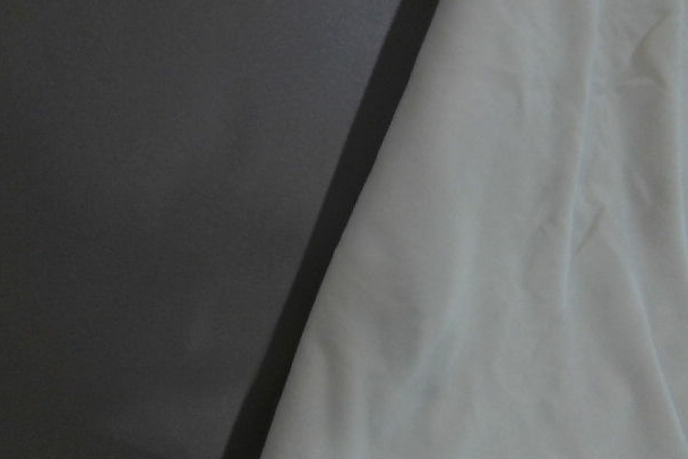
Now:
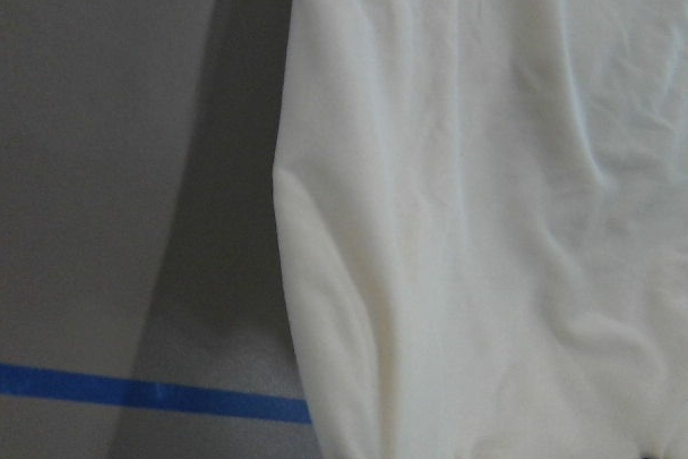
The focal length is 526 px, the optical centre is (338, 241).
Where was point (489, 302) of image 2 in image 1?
out of view
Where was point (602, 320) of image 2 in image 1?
out of view
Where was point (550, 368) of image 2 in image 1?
out of view
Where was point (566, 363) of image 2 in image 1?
out of view
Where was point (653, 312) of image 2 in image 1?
out of view
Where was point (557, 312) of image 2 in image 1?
out of view
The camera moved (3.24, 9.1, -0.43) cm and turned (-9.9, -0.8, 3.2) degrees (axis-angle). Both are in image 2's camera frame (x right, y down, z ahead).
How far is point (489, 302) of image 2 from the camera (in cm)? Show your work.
In image 1: out of view, so can't triangulate
Depth ≈ 24.6 cm
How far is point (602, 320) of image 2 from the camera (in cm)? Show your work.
In image 1: out of view, so can't triangulate
Depth ≈ 27.6 cm
